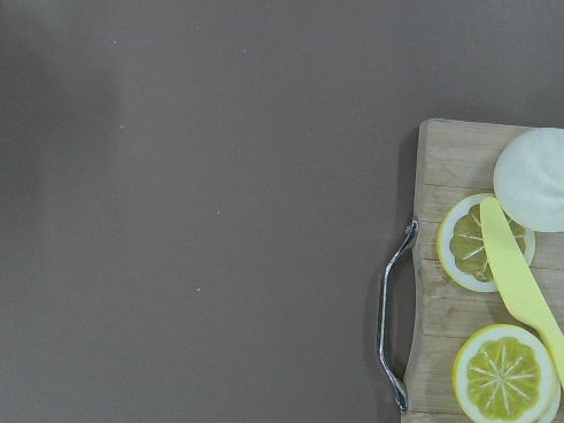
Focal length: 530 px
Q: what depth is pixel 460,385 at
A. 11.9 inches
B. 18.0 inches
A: A
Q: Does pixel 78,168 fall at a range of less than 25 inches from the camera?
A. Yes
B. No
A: A
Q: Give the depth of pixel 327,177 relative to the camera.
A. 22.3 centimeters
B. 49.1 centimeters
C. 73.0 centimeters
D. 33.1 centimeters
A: D
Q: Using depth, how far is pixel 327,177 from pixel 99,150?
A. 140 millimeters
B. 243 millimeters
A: A
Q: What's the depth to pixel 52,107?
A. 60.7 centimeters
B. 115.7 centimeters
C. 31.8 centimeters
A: C
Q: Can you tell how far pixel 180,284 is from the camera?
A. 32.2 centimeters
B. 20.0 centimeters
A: A
